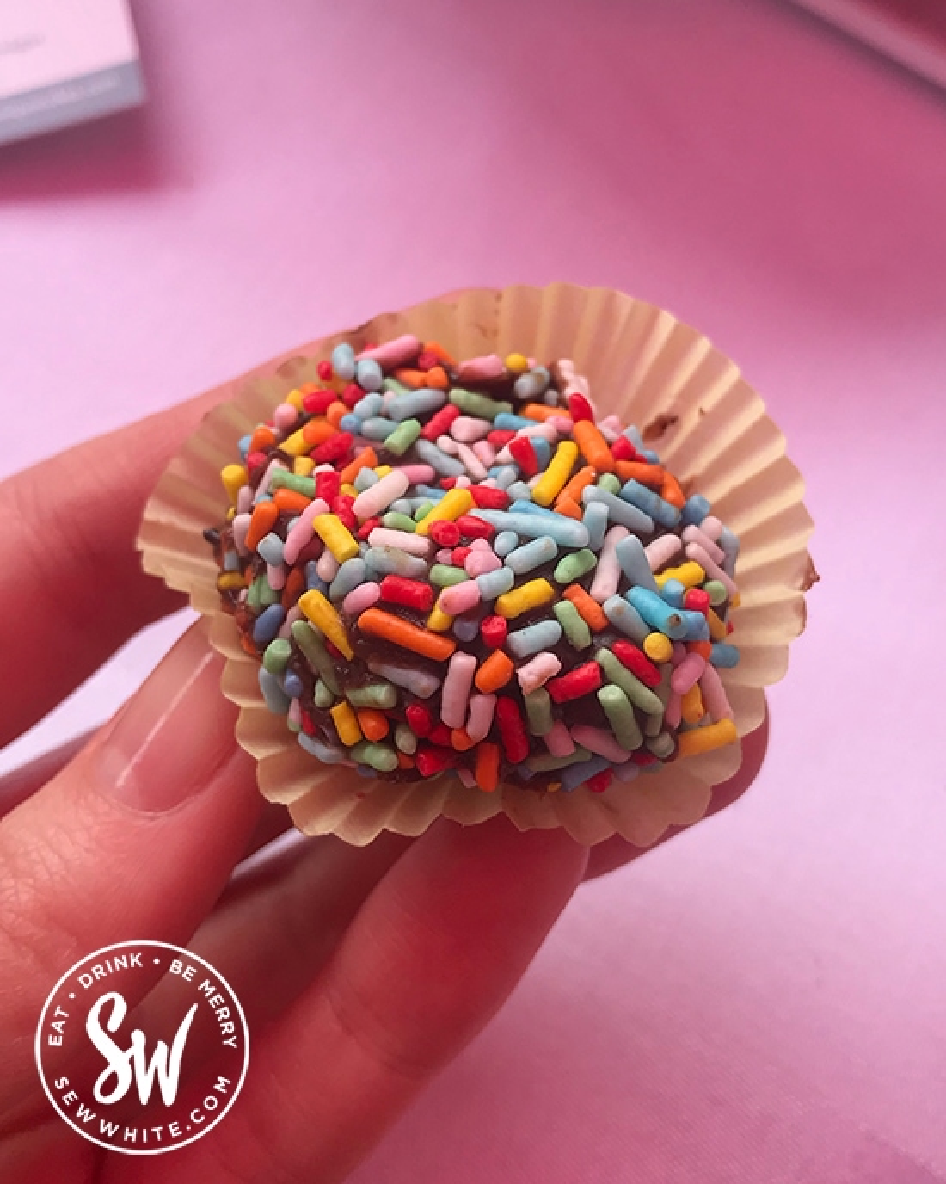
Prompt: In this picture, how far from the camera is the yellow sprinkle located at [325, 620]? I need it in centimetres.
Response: It's roughly 10.4 centimetres from the lens.

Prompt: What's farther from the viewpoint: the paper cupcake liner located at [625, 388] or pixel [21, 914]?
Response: It's the paper cupcake liner located at [625, 388].

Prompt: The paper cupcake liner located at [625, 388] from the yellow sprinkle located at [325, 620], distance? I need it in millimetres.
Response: Approximately 34 millimetres.

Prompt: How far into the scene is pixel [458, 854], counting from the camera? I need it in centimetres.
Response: It's about 11.7 centimetres away.

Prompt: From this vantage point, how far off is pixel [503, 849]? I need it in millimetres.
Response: Estimated at 116 millimetres.

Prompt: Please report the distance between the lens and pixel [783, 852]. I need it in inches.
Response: I'd say 5.6 inches.

